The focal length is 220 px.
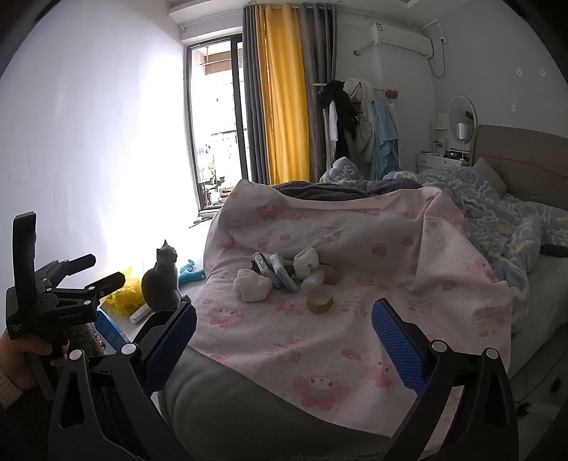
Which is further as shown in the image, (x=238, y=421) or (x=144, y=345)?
(x=238, y=421)

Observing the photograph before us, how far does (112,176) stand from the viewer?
103.0cm

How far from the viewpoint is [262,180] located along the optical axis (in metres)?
2.145

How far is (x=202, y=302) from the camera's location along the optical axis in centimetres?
39.3

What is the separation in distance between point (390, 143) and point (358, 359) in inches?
84.35

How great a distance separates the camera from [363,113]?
1.768 m

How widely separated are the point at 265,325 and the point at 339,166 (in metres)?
0.759

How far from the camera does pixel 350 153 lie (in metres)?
1.903

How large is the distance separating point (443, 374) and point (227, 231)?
2.004 ft

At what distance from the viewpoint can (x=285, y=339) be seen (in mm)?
296

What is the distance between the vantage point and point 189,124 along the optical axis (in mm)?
2140

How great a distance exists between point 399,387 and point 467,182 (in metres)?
1.517

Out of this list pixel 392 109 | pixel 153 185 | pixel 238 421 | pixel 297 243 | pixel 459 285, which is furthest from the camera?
pixel 392 109

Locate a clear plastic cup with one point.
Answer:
[320, 300]

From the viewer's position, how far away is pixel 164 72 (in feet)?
4.687

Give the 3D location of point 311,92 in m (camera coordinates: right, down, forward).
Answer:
(0.281, -1.459, 1.808)

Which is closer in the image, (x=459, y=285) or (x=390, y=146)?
(x=459, y=285)

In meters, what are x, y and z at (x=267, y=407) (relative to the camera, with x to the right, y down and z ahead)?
(-0.020, 0.200, 0.202)
